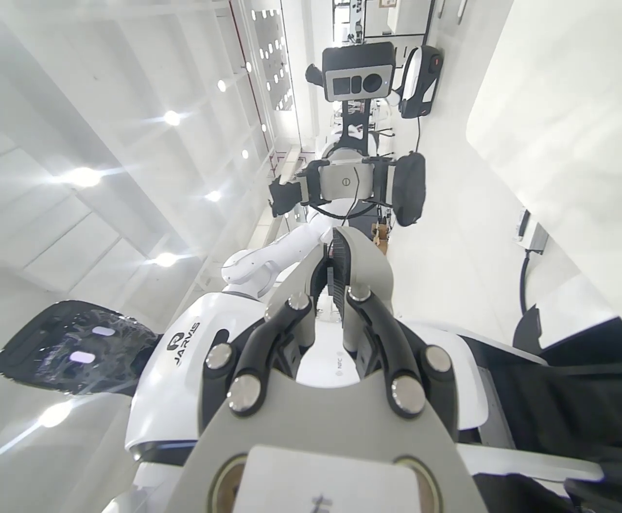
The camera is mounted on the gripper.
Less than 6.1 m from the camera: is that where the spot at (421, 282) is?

Yes.

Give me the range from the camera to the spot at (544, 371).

0.54 m.

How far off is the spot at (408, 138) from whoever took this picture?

3.51 m.

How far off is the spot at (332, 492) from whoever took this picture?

0.04 m.

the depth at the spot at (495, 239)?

1.39 m.

